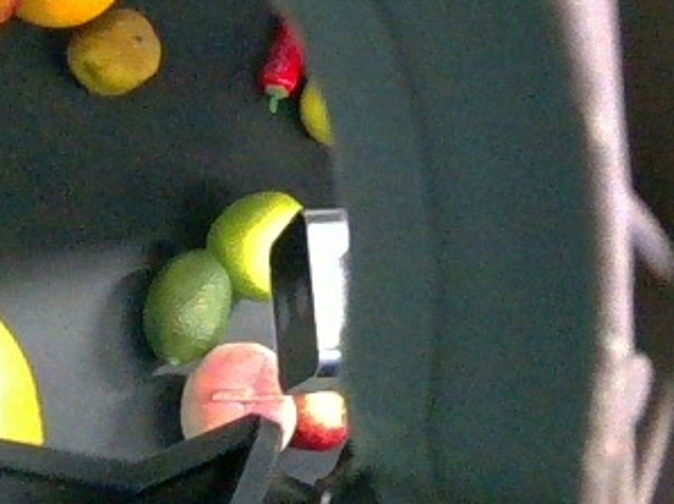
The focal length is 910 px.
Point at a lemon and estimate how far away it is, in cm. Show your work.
Pixel: (252, 222)
Edges: (233, 281), (263, 193)
Size in the image = sqrt((263 - 233)^2 + (281 - 193)^2) = 93 px
Real size: about 6.5 cm
Distance = focal length * real size / size in the image = 910 * 6.5 / 93 = 63.6 cm
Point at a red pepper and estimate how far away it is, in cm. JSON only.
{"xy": [281, 73], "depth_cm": 76.8}
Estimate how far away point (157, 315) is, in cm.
58.3
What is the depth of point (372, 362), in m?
0.061
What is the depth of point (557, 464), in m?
0.058
